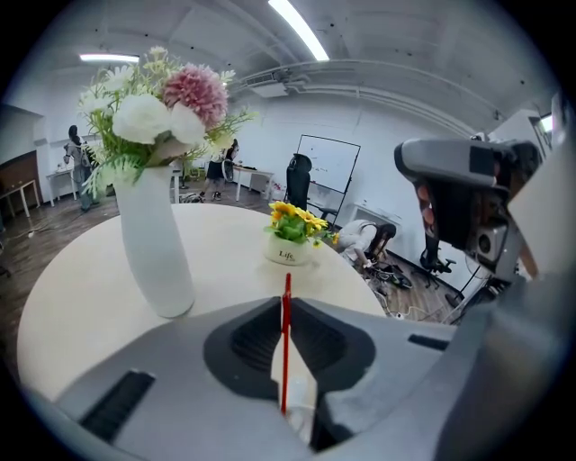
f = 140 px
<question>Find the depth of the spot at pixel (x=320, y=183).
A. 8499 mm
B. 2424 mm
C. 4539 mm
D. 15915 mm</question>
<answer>B</answer>
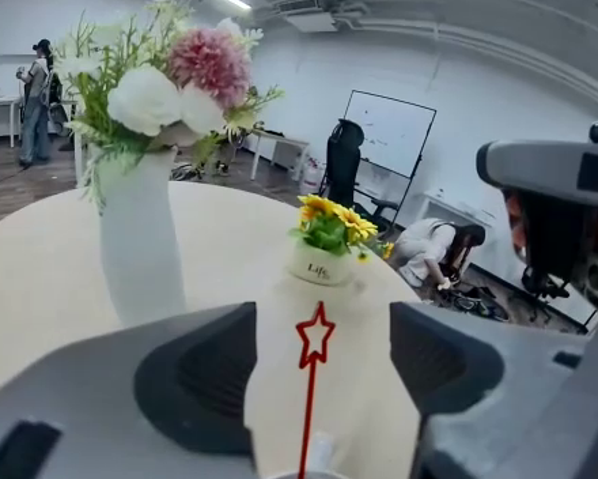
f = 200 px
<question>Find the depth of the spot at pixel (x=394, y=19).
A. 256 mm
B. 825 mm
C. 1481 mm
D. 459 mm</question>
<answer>C</answer>
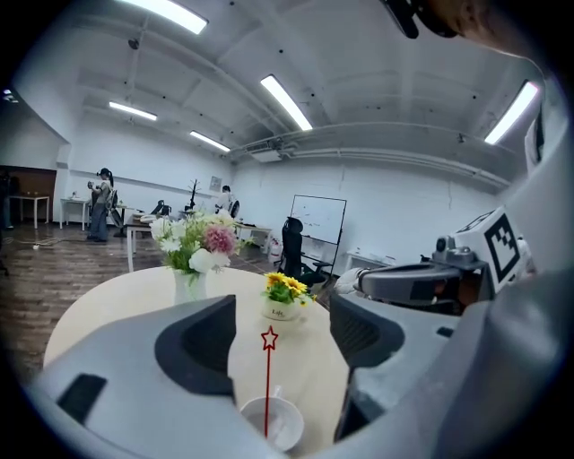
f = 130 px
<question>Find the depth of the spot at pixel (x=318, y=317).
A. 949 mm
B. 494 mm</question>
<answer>B</answer>
